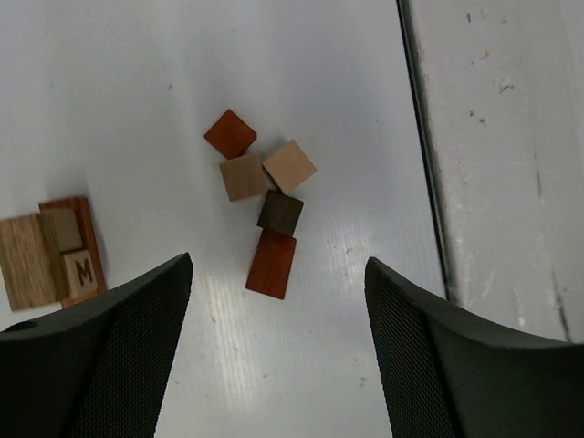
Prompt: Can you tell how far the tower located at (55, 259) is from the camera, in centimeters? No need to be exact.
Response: 23 cm

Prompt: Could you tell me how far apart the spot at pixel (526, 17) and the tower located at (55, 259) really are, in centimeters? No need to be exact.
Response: 42 cm

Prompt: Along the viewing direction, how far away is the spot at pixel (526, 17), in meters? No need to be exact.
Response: 0.31 m

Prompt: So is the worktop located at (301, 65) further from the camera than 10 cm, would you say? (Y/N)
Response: Y

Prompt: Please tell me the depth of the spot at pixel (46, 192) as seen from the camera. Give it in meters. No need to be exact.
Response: 0.28 m

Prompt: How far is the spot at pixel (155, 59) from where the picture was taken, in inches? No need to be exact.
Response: 11 in

